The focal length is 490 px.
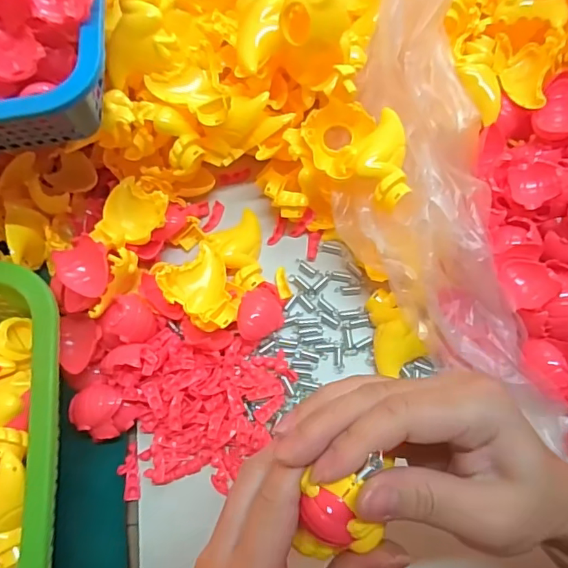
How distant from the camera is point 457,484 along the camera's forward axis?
7.09 inches

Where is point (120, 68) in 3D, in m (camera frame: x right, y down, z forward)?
(-0.124, -0.162, 0.396)

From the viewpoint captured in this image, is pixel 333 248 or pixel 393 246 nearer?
pixel 393 246

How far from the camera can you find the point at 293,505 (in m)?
0.19

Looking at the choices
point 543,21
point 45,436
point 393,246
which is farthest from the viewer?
point 543,21

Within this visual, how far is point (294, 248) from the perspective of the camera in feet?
1.43

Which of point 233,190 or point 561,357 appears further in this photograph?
point 233,190

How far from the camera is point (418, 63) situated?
0.38 metres

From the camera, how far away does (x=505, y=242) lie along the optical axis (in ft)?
1.26

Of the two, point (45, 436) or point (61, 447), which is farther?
point (61, 447)

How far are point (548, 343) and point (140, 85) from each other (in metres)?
0.38

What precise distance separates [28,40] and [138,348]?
0.21 meters

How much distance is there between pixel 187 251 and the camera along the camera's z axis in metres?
0.44

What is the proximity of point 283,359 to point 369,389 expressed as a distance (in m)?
0.20

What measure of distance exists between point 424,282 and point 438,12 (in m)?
0.20

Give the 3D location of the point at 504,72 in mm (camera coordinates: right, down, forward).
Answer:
(187, -177, 420)

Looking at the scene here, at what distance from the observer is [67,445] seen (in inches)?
15.34

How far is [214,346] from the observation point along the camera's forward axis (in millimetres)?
384

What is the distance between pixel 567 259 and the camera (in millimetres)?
376

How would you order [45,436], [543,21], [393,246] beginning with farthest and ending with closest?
1. [543,21]
2. [393,246]
3. [45,436]

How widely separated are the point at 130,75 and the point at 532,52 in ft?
1.07

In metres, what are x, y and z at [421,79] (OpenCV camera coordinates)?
(0.106, -0.154, 0.382)

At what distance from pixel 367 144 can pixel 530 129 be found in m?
0.15
